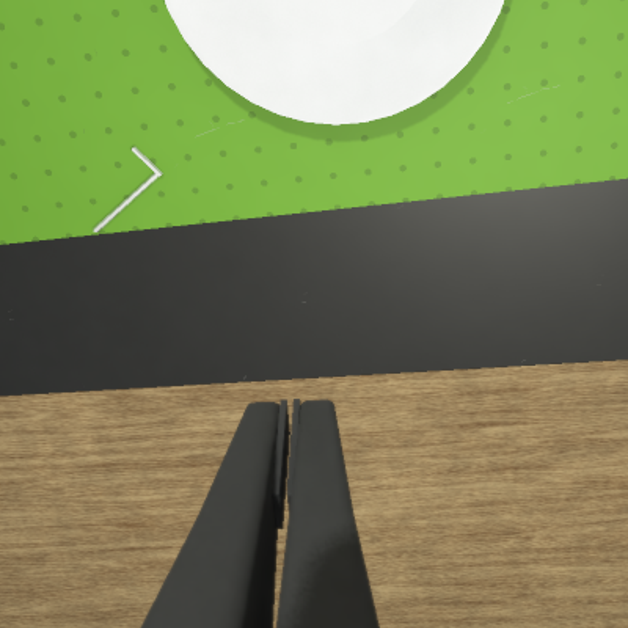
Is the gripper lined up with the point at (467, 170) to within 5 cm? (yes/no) no
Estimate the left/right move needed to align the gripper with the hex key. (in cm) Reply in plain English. Centering the tool tip on the hex key calls for a sideways translation of 10.4 cm left.
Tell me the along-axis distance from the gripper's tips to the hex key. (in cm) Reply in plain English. Along the gripper's pointing direction, the hex key lies ahead of the fingertips by 27.9 cm.
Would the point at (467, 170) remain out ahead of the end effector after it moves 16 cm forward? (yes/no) yes
